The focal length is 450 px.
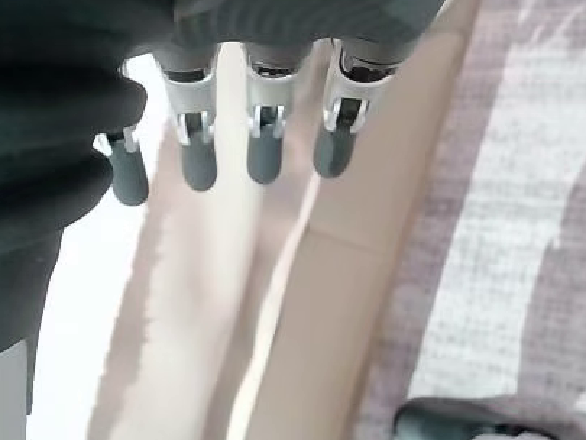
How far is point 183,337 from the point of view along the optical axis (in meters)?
0.295

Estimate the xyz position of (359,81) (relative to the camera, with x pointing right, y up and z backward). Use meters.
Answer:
(0.018, 0.039, -0.142)

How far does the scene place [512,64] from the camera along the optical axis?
1.994 feet

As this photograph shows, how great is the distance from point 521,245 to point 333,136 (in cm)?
45.9

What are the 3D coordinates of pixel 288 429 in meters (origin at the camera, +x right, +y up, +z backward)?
(-0.003, -0.165, -0.351)

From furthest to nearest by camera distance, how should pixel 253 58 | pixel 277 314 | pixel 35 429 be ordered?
1. pixel 277 314
2. pixel 35 429
3. pixel 253 58

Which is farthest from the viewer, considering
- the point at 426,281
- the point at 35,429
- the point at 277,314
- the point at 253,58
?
the point at 426,281

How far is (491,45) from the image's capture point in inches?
24.49

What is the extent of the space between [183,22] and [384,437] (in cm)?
54.9

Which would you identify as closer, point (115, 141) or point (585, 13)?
point (115, 141)

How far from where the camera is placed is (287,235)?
1.262ft

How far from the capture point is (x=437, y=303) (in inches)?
22.05

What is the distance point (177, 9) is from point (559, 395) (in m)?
0.564

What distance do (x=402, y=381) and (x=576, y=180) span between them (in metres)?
0.287

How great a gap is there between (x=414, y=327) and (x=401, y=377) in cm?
6.0

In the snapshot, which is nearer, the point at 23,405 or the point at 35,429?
the point at 23,405

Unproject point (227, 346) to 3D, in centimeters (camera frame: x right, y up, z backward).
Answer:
(-4.9, -9.7, -33.9)

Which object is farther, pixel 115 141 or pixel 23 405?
pixel 115 141

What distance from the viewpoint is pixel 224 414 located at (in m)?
0.343

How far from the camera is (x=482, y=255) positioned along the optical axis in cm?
56.0

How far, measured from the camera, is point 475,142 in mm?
597

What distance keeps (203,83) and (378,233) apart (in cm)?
26.2

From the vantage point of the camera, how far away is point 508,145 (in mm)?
584
